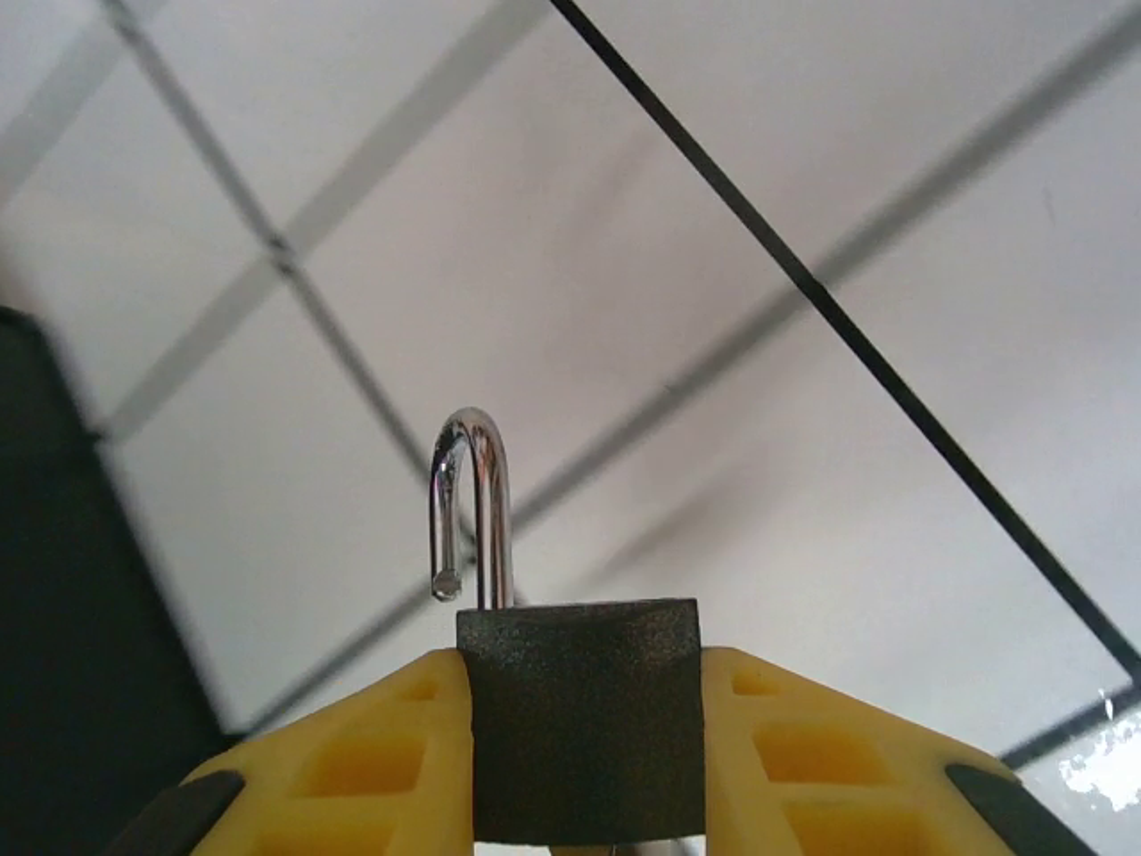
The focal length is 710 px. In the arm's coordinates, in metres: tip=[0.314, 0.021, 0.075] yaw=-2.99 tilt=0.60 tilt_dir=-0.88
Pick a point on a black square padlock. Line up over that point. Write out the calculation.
Black square padlock: pixel (580, 758)
Spot straight below the gripper: (585, 695)
Gap right in the image ≈ 0.004 m
Gap up in the image ≈ -0.004 m
Image right, in the arm's axes = (cos(yaw), sin(yaw)) = (cos(-2.99), sin(-2.99)) = (-0.989, -0.151)
Image up, in the arm's axes = (-sin(yaw), cos(yaw)) = (0.151, -0.989)
Move = gap right × image right + gap up × image up = 0.004 × (-0.989, -0.151) + (-0.004) × (0.151, -0.989) = (-0.005, 0.003) m
New position = tip + move = (0.314, 0.021) + (-0.005, 0.003) = (0.309, 0.024) m
Distance to move = √((-0.005)² + 0.003²) = 0.006 m
Lined up before the move (within 0.02 m)? 0.006 < 0.02, so yes
